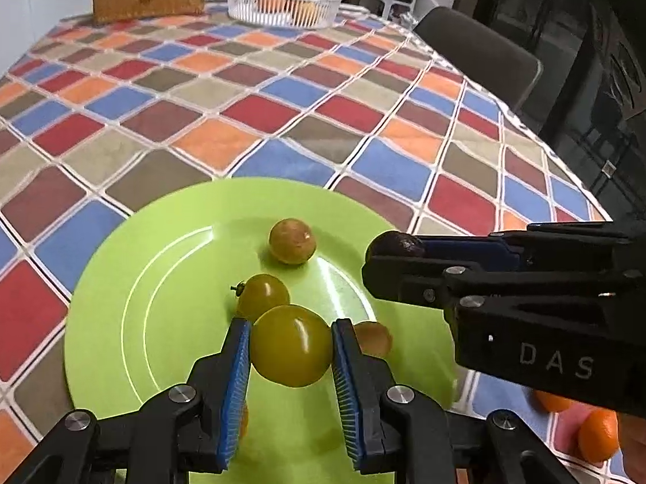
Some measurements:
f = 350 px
Q: If a tool must reach the yellow-green round fruit at pixel [291, 345] from the side facing the dark purple-brown round fruit at pixel [401, 244], is that right or left, from the camera's view?
[A] left [B] right
A: B
Q: Someone behind the camera is looking at the dark purple-brown round fruit at pixel [401, 244]. Which way should they turn their head to see the stem at pixel [238, 290], left or right?
[A] left [B] right
A: A
